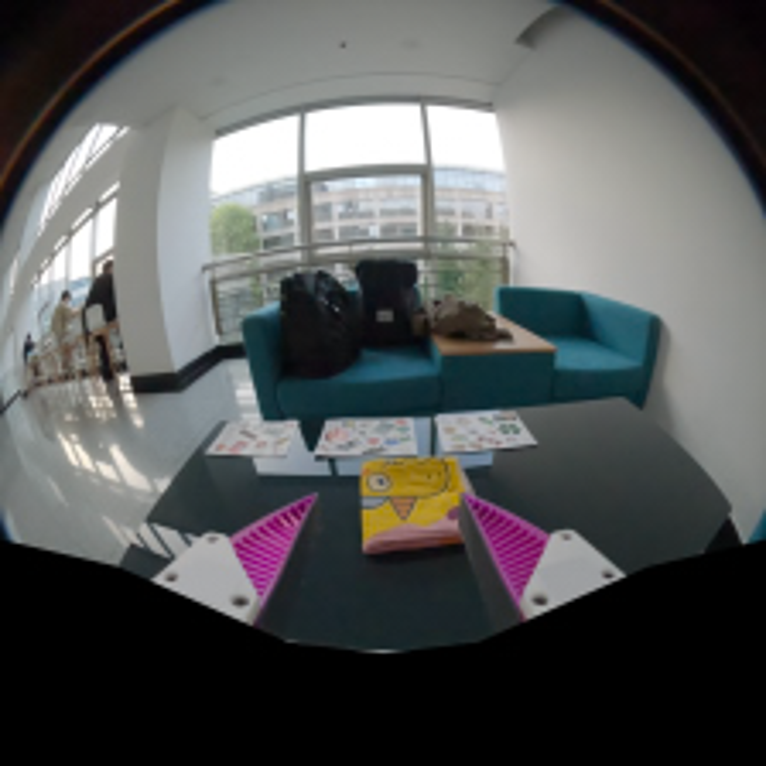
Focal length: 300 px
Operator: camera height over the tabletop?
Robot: The camera is 36.9 centimetres above the tabletop.
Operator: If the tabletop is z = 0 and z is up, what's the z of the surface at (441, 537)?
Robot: The surface at (441, 537) is 2.1 centimetres above the tabletop.
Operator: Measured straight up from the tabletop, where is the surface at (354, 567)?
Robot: The surface at (354, 567) is 0.0 centimetres above the tabletop.
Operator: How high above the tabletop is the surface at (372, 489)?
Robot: Measured up from the tabletop, the surface at (372, 489) is at 2.8 centimetres.
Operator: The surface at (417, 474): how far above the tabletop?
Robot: Measured up from the tabletop, the surface at (417, 474) is at 2.9 centimetres.
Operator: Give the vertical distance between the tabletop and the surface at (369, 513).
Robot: Measured up from the tabletop, the surface at (369, 513) is at 2.6 centimetres.
